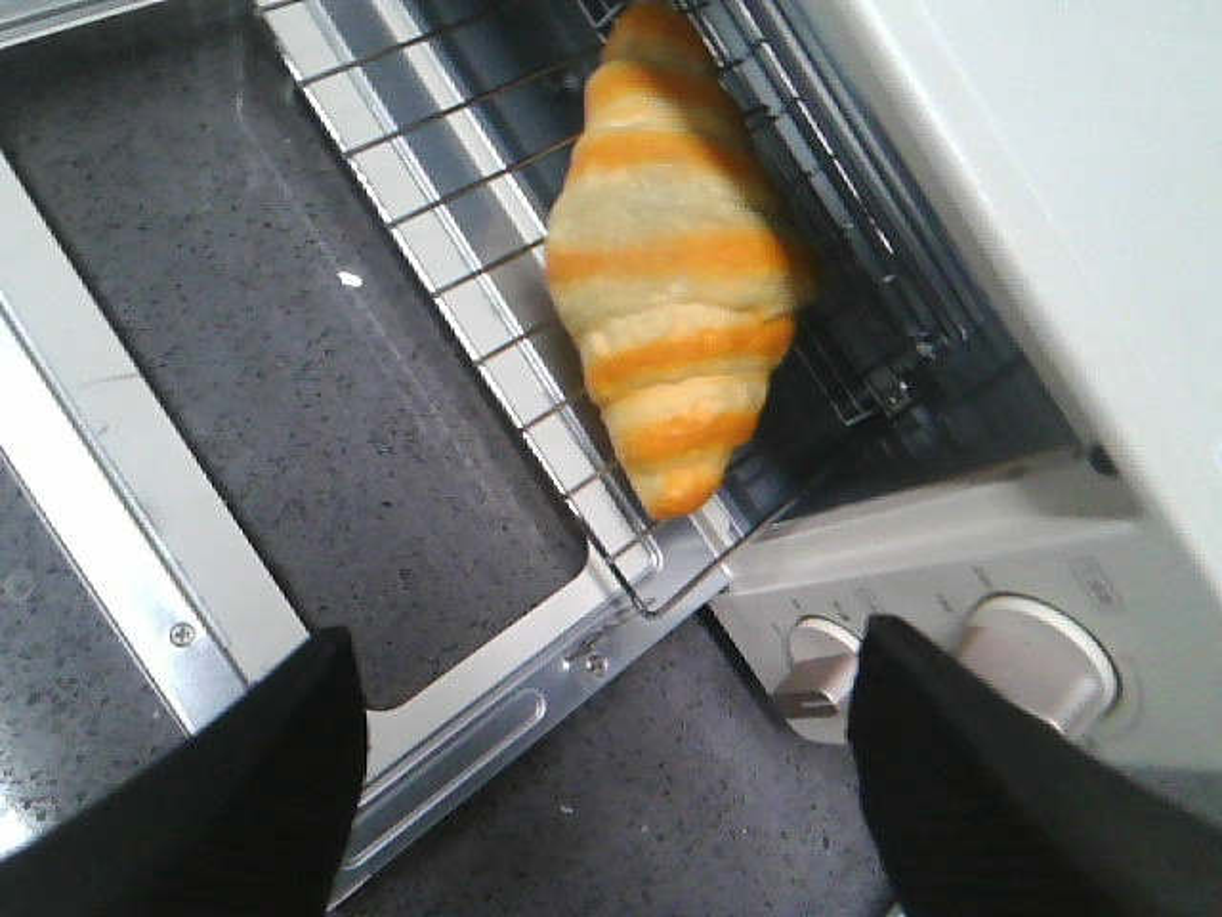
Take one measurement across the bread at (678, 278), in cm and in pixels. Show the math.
Real span ≈ 12.1 cm
Endpoints: (589, 81), (750, 435)
Span in pixels = √((750 − 589)² + (435 − 81)²) = 389 px
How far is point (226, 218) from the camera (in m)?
0.321
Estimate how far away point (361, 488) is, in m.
0.316
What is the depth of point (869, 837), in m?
0.374
